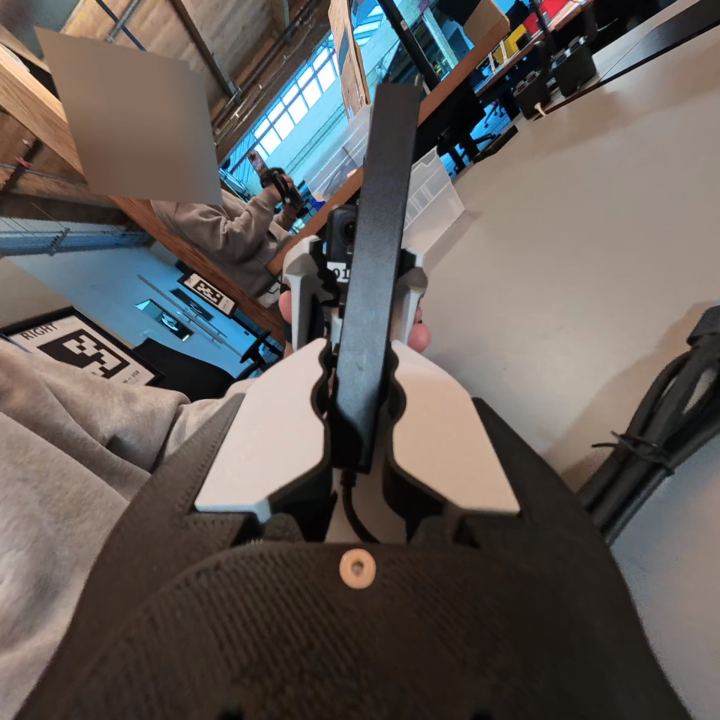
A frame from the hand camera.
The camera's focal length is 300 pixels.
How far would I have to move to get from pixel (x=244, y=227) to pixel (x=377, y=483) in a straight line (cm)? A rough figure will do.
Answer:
approximately 113 cm
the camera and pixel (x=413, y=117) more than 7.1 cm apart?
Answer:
yes
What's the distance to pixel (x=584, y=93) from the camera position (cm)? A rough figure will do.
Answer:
approximately 47 cm
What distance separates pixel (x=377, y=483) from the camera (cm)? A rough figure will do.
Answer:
approximately 21 cm
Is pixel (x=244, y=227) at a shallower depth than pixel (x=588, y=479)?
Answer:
no
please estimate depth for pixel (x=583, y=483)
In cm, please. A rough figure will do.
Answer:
approximately 12 cm
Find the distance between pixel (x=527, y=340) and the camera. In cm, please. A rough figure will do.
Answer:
approximately 20 cm
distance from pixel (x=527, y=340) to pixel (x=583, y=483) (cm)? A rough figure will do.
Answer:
approximately 10 cm
